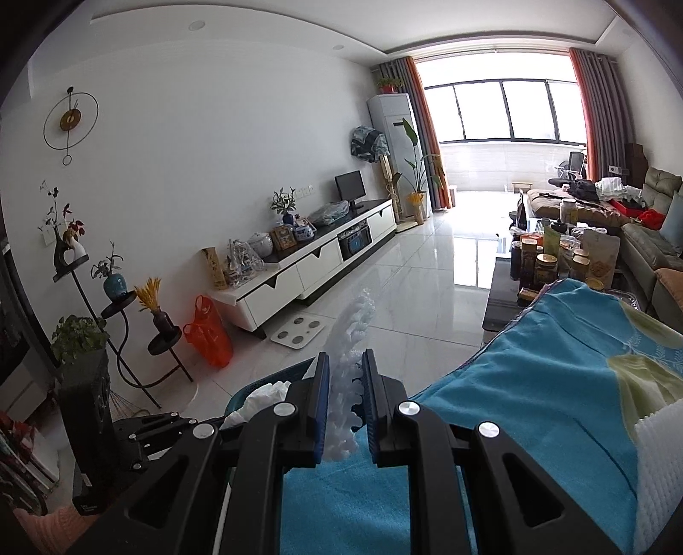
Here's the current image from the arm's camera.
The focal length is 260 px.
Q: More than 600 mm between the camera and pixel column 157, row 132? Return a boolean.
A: true
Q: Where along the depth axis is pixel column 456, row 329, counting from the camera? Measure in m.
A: 1.290 m
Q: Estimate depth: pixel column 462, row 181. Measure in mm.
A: 3967 mm
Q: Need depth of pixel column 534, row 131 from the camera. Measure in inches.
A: 109.2 in
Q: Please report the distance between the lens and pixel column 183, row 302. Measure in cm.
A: 144.1 cm
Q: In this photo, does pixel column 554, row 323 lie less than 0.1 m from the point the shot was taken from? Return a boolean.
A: false
